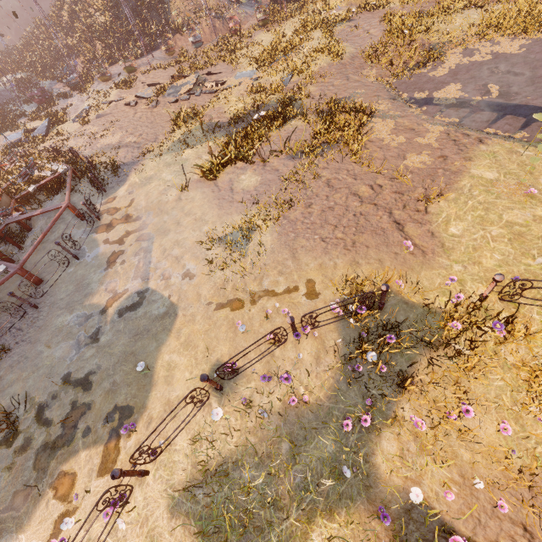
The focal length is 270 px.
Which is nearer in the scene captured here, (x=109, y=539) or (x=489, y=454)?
(x=489, y=454)

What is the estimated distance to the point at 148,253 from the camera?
903 centimetres

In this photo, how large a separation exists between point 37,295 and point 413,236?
38.7 ft

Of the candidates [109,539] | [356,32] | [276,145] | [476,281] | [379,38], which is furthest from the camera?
[356,32]

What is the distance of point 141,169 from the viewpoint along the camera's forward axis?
12234mm

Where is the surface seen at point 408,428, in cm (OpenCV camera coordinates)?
(246, 282, 484)

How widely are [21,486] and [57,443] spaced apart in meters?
0.89

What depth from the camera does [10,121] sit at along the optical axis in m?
22.0

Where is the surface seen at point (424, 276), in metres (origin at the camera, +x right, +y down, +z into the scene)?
(3.58, 0.13, 6.31)

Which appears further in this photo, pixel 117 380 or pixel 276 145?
pixel 276 145

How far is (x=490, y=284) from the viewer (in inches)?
205

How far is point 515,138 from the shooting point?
352 inches

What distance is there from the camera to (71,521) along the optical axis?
191 inches

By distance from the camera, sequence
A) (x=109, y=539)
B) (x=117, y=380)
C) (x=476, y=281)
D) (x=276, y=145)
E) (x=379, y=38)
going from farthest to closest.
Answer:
(x=379, y=38), (x=276, y=145), (x=117, y=380), (x=476, y=281), (x=109, y=539)

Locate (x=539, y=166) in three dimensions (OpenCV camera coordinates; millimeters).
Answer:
(7728, -3006, 7789)

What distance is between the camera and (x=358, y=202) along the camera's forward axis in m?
8.12

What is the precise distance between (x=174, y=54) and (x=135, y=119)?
15043 mm

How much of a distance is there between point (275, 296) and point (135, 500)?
4.87 meters

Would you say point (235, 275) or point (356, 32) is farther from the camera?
point (356, 32)

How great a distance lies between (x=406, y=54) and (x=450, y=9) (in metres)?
4.81

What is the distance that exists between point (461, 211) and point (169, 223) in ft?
29.5

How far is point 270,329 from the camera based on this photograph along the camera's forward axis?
21.1 ft

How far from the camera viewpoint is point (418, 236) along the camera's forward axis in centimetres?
696
